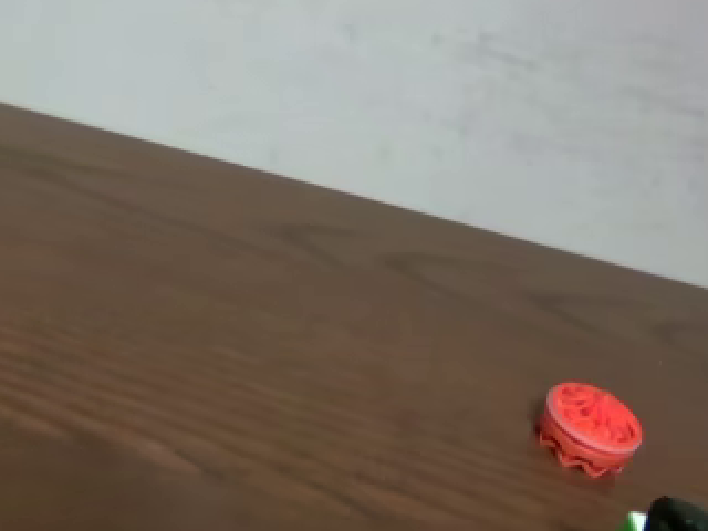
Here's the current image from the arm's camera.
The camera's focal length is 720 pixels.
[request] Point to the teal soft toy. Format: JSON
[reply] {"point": null}
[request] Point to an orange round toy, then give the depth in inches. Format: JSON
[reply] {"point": [589, 428], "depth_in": 15.3}
